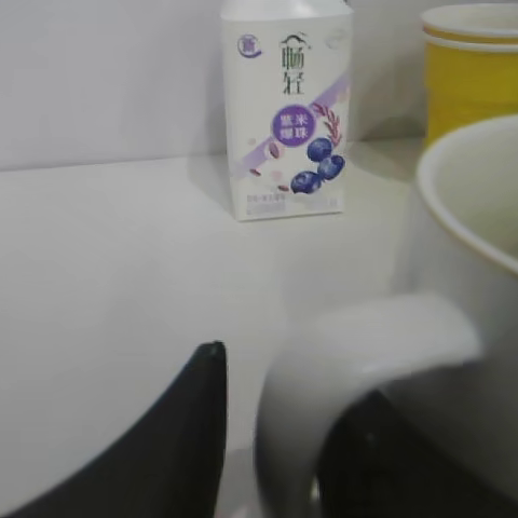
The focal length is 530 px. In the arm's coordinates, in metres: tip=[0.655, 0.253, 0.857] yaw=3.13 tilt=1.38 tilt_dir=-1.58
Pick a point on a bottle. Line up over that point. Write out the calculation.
Bottle: at (285, 48)
Going straight down, the gripper lands at: (264, 481)
Gap right in the image ~ 0.009 m
Gap up in the image ~ 0.144 m
Image right, in the arm's axes = (cos(yaw), sin(yaw)) = (cos(3.13), sin(3.13)) = (-1.000, 0.012)
Image up, in the arm's axes = (-sin(yaw), cos(yaw)) = (-0.012, -1.000)
Move = gap right * image right + gap up * image up = 0.009 * (-1.000, 0.012) + 0.144 * (-0.012, -1.000) = (-0.011, -0.144) m
Goal = tip + move = (0.655, 0.253) + (-0.011, -0.144) = (0.644, 0.109) m
Length of the move = sqrt((-0.011)**2 + (-0.144)**2) = 0.144 m
Lined up before moving (within 0.02 m)? 0.144 >= 0.02, so no
